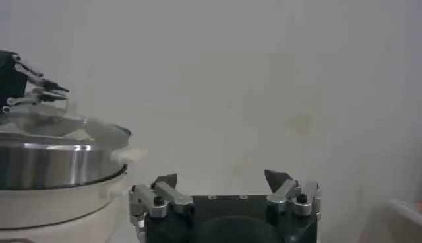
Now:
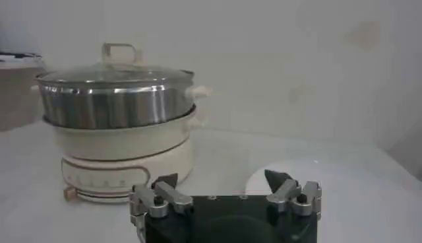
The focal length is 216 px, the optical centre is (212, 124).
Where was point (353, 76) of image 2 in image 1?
[293, 156]
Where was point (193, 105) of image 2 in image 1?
[123, 166]
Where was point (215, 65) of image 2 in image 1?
[168, 125]
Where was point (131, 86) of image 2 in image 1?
[48, 143]
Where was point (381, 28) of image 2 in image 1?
[316, 118]
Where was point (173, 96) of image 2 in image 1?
[99, 157]
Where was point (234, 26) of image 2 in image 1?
[191, 93]
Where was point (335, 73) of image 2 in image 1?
[278, 151]
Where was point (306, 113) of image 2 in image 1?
[251, 185]
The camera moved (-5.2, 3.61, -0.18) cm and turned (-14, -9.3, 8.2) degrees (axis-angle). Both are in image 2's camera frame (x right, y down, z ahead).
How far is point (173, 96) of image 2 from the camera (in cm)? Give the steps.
Same point in image 1: (99, 157)
Lens distortion: small
Corrected for the turn = (99, 157) rotated by (14, 9.3, -8.2) degrees = (143, 116)
Shift in x = 143 - 173 = -30 px
Pixels from centre = 143 - 212 = -69 px
Depth = (focal length · move right - pixels from centre · move ahead) / shift = (216 · (-5.2) - (-69) · (-0.18)) / (-30) = (-1123.2 - 12.42) / (-30) = -1135.62 / (-30) = 37.9 cm
